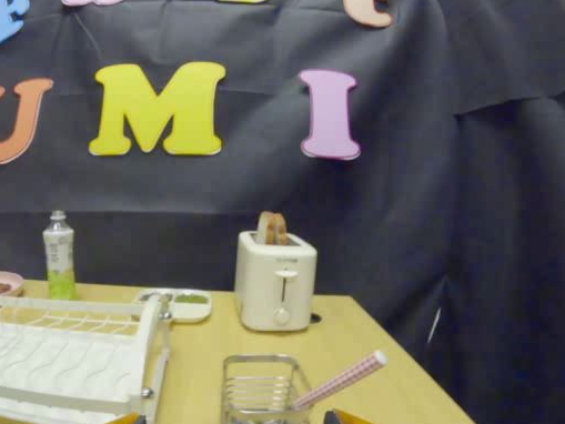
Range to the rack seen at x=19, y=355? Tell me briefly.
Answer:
The depth of the rack seen at x=19, y=355 is 14.3 in.
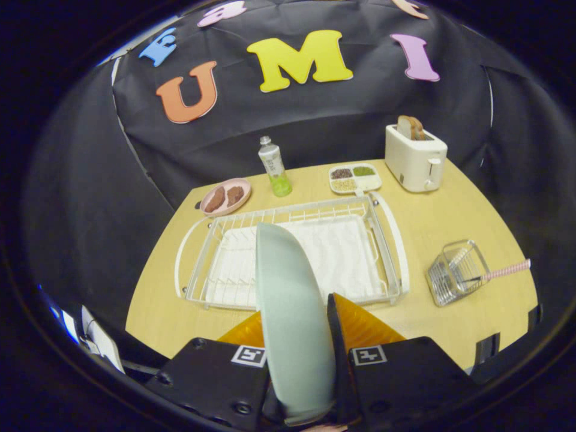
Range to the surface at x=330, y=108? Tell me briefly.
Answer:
The depth of the surface at x=330, y=108 is 25.0 in.
